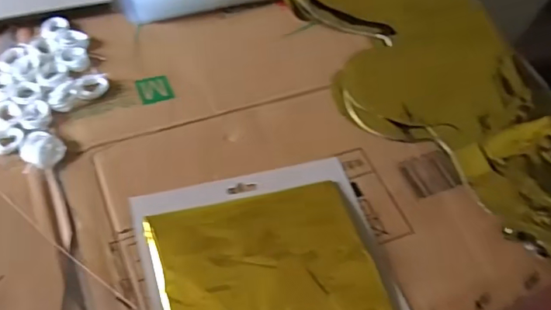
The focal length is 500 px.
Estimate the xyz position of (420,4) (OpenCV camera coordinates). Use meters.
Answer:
(0.178, -0.190, 0.664)

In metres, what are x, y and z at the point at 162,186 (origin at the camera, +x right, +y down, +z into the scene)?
(-0.099, 0.028, 0.422)

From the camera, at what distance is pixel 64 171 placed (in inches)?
16.22

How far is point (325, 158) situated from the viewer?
474 mm

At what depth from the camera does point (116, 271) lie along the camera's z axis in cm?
37.6

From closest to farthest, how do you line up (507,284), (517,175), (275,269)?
(275,269) → (507,284) → (517,175)

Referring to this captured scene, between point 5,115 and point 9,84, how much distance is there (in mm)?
35

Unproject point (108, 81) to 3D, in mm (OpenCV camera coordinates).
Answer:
(-164, -72, 468)

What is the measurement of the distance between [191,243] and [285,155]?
13.0 cm

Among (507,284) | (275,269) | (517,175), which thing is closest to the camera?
(275,269)

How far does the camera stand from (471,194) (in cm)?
47.7

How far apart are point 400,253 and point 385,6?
0.371 meters

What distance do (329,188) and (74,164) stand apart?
22.5 centimetres

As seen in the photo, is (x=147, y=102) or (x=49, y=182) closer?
(x=49, y=182)

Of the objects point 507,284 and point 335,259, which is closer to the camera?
point 335,259

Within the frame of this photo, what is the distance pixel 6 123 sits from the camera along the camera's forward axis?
0.418 meters

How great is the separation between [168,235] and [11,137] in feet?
0.553

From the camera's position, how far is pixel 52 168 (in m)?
0.409

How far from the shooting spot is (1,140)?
40.7 centimetres

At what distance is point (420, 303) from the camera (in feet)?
1.383

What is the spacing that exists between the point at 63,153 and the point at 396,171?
302 mm

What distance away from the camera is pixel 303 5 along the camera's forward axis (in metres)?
0.561

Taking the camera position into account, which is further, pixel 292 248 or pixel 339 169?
pixel 339 169
